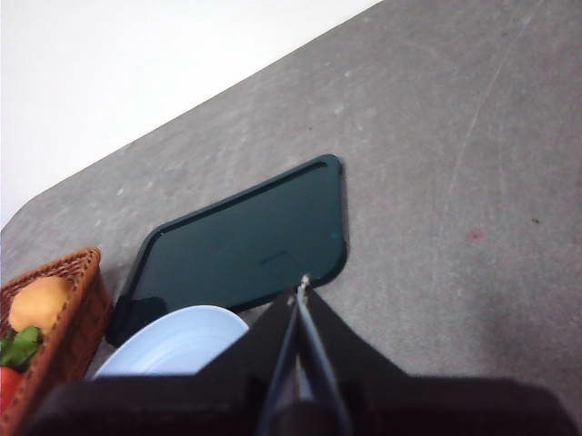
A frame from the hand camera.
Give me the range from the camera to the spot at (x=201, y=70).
About 29.9in from the camera.
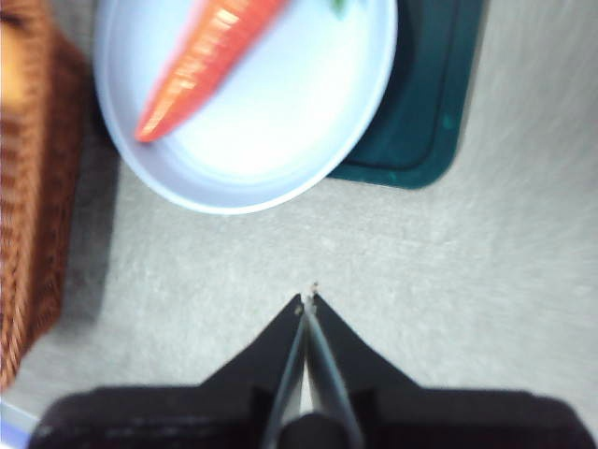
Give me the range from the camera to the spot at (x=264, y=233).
About 11.3in from the camera.
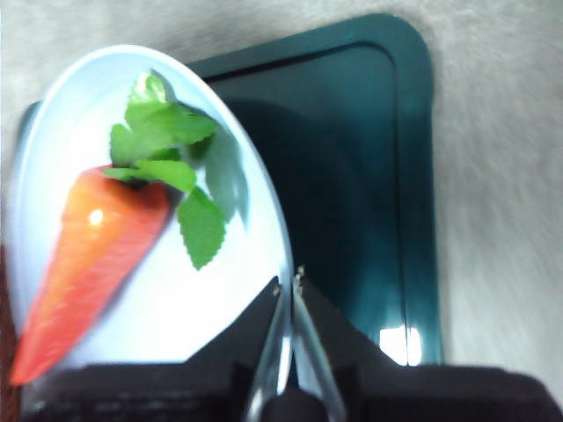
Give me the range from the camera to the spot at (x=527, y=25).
About 5.7in from the camera.
